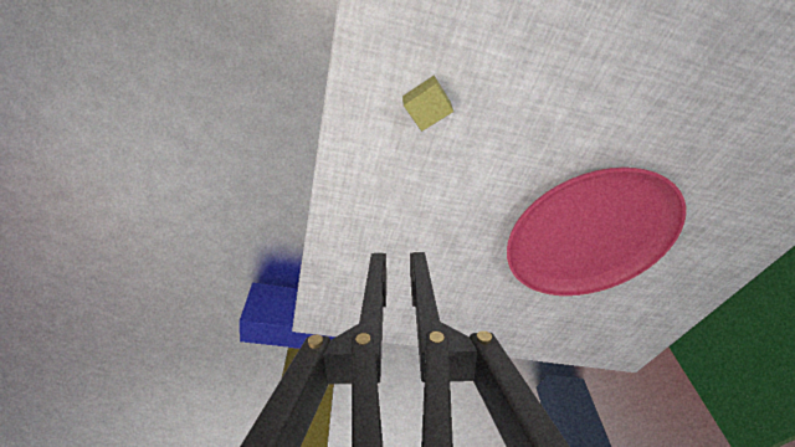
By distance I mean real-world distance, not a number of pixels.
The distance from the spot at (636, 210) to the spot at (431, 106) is 36 cm.
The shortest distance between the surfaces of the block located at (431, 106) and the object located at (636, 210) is 18 cm.
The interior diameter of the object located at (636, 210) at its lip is 25 cm.
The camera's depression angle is 50°.
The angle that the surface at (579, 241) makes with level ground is 0°.
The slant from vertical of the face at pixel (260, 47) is 90°.
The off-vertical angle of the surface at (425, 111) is 90°.
